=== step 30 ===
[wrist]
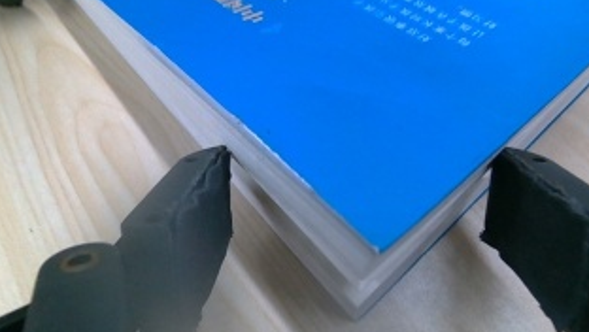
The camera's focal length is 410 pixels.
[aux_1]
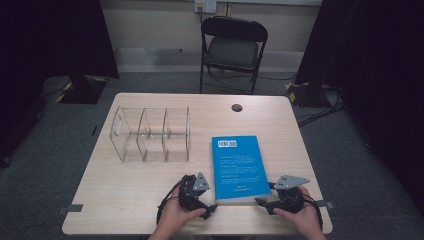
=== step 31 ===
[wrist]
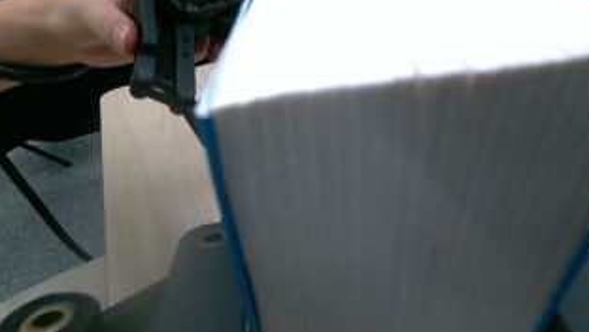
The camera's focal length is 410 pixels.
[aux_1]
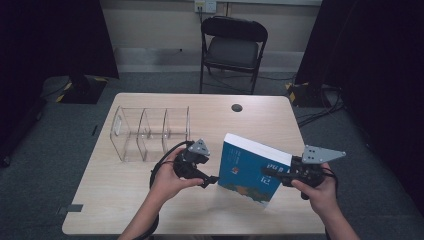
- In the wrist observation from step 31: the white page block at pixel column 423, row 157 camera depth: 4.6 centimeters
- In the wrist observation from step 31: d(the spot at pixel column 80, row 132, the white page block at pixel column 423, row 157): 178.4 centimeters
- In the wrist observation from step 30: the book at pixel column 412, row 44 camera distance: 8.9 centimeters
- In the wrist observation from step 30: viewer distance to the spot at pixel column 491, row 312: 10.6 centimeters
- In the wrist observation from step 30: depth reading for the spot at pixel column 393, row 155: 7.4 centimeters
